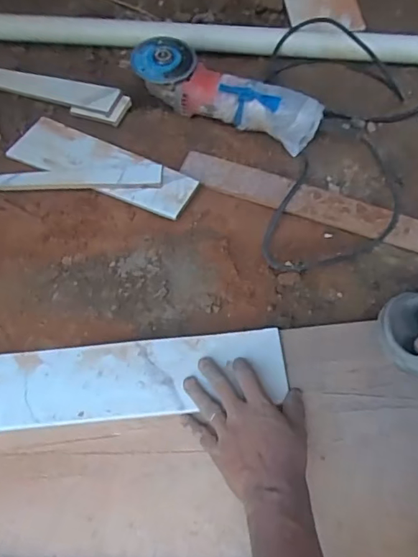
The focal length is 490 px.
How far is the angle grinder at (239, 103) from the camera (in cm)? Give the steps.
Edges: (131, 55), (315, 136)
Actual span ≈ 29.7 cm
Span in the image = sqrt((315 - 131)^2 + (136 - 55)^2) = 201 px
Depth = focal length * actual span / span in the image = 490 * 29.7 / 201 = 72.4 cm
